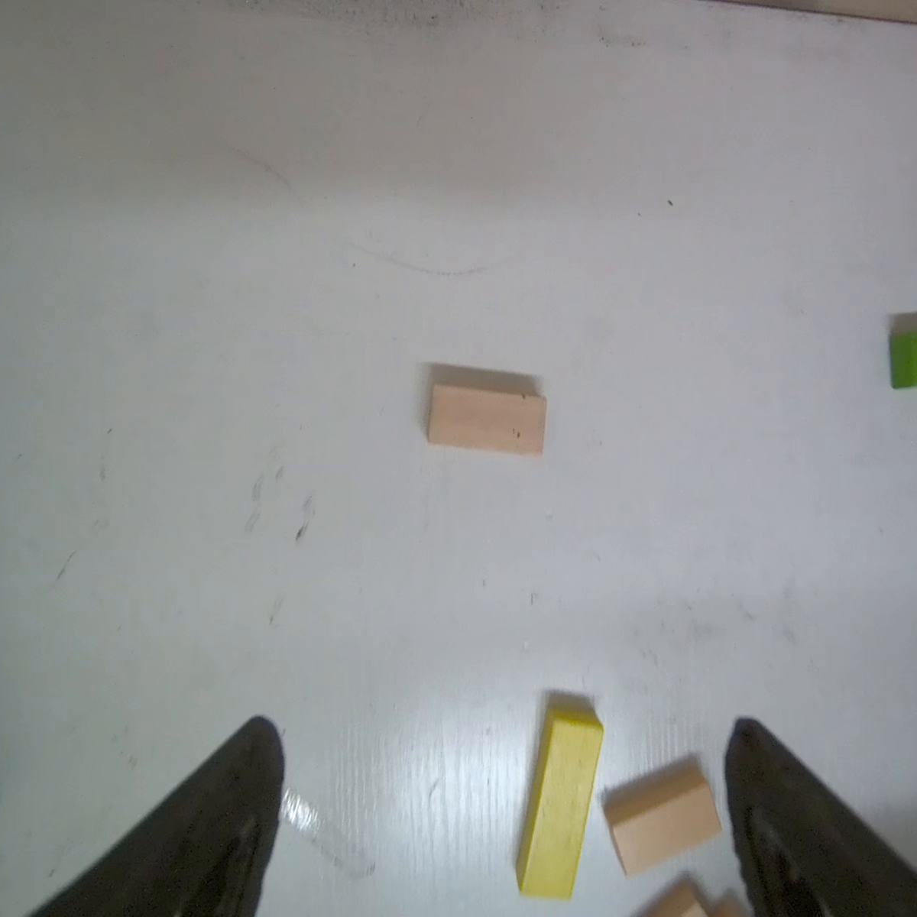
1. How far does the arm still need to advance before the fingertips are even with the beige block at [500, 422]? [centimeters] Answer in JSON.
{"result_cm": 17.3}
